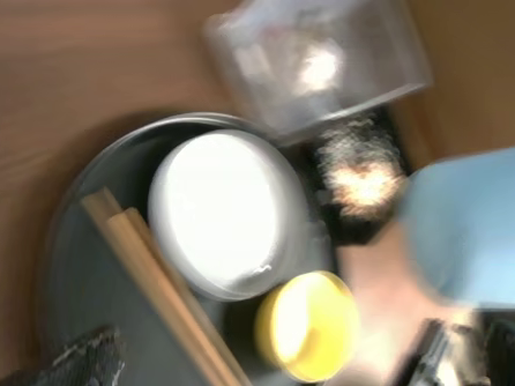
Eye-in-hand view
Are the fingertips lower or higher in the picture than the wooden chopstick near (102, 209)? Lower.
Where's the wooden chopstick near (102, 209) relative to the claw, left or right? left
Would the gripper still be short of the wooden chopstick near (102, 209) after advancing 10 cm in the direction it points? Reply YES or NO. YES.
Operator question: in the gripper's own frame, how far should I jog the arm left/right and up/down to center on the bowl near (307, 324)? Right by 0.2 cm, then down by 27.3 cm.
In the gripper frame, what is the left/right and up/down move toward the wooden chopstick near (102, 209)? Left by 18.4 cm, then down by 7.7 cm.
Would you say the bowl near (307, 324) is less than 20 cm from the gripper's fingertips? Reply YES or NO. NO.
